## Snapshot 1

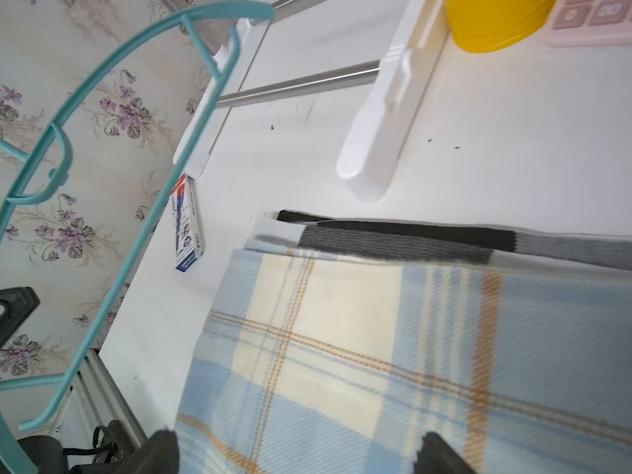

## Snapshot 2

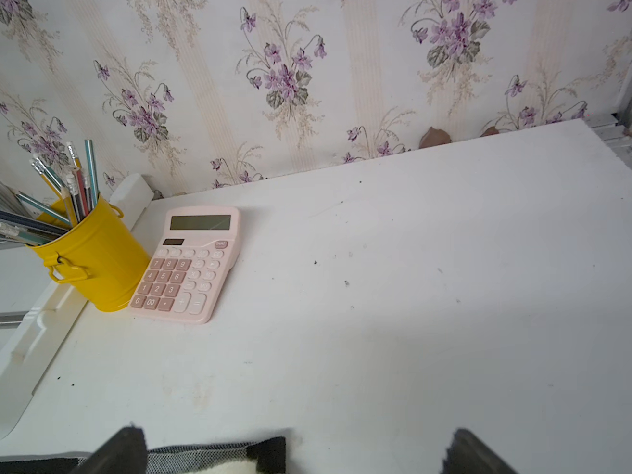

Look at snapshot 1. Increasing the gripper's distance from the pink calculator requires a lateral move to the left.
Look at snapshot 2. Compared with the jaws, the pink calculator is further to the left in the image.
